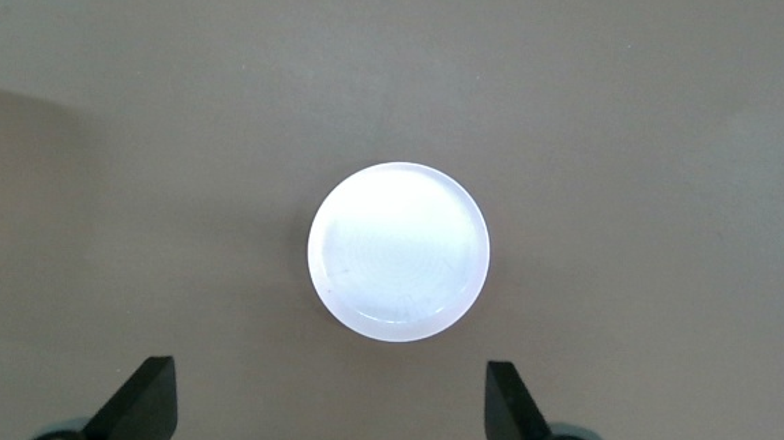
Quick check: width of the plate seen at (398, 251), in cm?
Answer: My estimate is 18.3 centimeters.
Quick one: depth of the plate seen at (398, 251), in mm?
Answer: Somewhere near 545 millimeters.
